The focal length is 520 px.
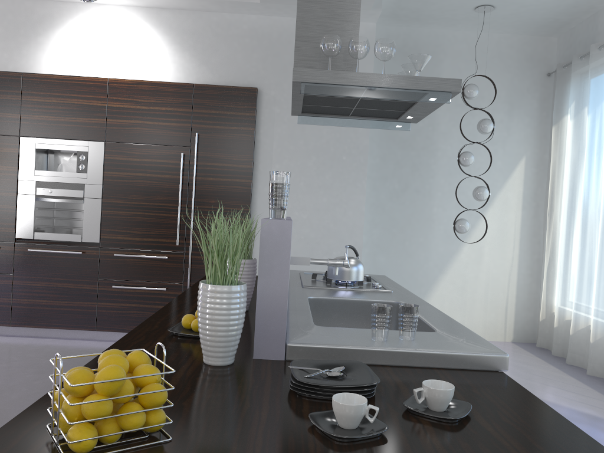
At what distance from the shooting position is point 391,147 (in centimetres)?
593

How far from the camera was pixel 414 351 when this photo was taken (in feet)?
5.51

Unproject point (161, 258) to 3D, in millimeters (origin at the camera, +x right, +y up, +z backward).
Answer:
(-1331, -306, -4972)

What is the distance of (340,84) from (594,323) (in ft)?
11.6

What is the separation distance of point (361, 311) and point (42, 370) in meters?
2.77

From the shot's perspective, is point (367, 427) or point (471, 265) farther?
point (471, 265)

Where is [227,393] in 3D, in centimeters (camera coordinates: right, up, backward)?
(-19, -43, -134)

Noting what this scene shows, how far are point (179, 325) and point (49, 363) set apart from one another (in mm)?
2829

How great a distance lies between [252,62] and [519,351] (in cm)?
408

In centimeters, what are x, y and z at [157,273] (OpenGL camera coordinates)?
(-138, -45, -497)

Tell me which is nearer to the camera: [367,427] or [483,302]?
[367,427]

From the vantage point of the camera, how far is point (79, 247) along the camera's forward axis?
495 centimetres

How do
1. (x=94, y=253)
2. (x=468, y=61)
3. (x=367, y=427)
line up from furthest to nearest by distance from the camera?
(x=468, y=61)
(x=94, y=253)
(x=367, y=427)

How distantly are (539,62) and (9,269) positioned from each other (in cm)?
600

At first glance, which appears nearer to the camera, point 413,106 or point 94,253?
point 413,106

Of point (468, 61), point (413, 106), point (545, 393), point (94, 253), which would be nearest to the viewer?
point (413, 106)

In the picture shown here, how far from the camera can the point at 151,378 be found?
1064 millimetres

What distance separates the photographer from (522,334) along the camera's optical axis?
6020mm

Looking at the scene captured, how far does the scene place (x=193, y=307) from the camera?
2.47 metres

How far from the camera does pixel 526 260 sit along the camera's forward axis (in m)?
6.00

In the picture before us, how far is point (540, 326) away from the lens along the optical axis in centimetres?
572

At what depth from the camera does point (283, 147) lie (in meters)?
5.04

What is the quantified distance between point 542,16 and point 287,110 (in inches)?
112
